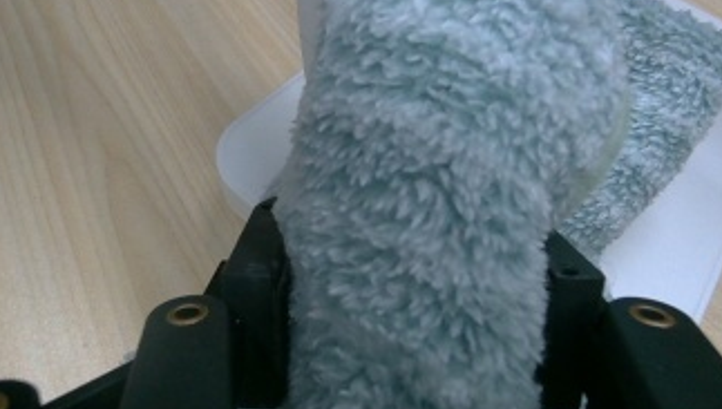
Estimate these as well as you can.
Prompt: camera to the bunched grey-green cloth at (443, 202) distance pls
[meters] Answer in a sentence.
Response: I'd say 0.056 m.

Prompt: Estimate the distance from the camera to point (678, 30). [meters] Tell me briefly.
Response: About 0.134 m from the camera.

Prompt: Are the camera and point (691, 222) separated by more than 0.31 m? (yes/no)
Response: No.

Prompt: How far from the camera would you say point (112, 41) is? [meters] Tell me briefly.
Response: 0.168 m or so.

